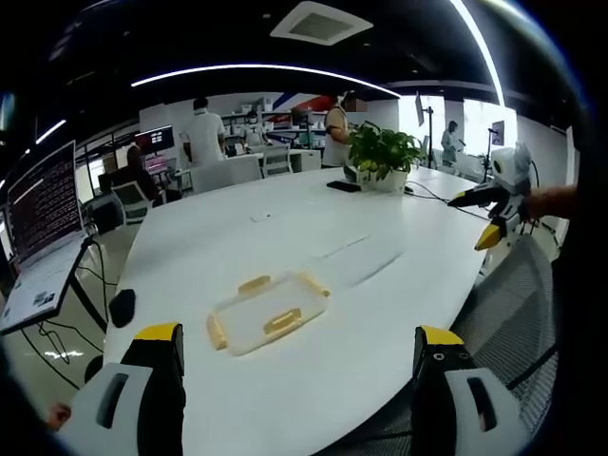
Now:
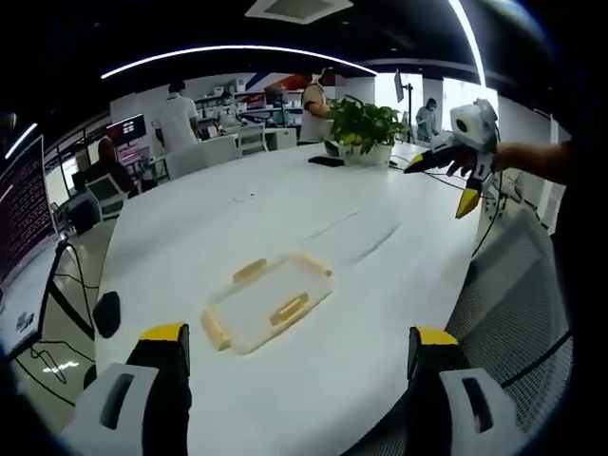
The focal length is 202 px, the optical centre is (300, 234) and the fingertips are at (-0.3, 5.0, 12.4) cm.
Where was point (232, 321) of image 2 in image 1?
[232, 326]
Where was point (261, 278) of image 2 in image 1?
[263, 294]
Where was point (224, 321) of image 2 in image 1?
[226, 326]
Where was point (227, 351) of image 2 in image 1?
[224, 351]
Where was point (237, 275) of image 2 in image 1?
[242, 288]
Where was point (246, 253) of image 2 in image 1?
[254, 267]
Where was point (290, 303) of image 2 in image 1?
[283, 316]
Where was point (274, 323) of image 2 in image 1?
[266, 332]
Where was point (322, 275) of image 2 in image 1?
[319, 294]
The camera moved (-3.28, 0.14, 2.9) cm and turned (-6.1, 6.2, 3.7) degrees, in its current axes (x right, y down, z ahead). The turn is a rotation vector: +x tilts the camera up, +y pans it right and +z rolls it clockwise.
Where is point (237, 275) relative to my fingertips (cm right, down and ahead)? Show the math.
Same point in image 1: (242, 288)
Lens distortion: small
Corrected for the turn = (242, 288) rotated by (6.1, -6.2, -3.7) degrees = (222, 271)
Shift in x = 222 − 237 = -15 px
Pixels from centre = 222 − 300 = -78 px
Depth = (focal length × move right − pixels from centre × move ahead) ÷ shift = (202 × (-3.28) − (-78) × 2.9) ÷ (-15) = (-662.56 − (-226.2)) ÷ (-15) = -436.36 ÷ (-15) = 29.1 cm
Right of the camera ≈ -9.5 cm
Down from the camera ≈ 6.3 cm
Offset = (right, down, depth) − fingertips = (-9.5, 6.3, 29.1) − (-0.3, 5.0, 12.4) = (-9.2, 1.3, 16.7) cm
Between the fingers? no
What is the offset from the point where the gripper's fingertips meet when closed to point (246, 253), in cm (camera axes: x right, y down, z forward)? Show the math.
Same point in image 1: (254, 267)
Lens distortion: small
Corrected for the turn = (254, 267) rotated by (6.1, -6.2, -3.7) degrees = (233, 250)
Shift in x = 233 − 246 = -13 px
Pixels from centre = 233 − 300 = -67 px
Depth = (focal length × move right − pixels from centre × move ahead) ÷ shift = (202 × (-3.28) − (-67) × 2.9) ÷ (-13) = (-662.56 − (-194.3)) ÷ (-13) = -468.26 ÷ (-13) = 36.0 cm
Right of the camera ≈ -10.0 cm
Down from the camera ≈ 3.4 cm
Offset = (right, down, depth) − fingertips = (-10.0, 3.4, 36.0) − (-0.3, 5.0, 12.4) = (-9.7, -1.6, 23.6) cm
Between the fingers? no
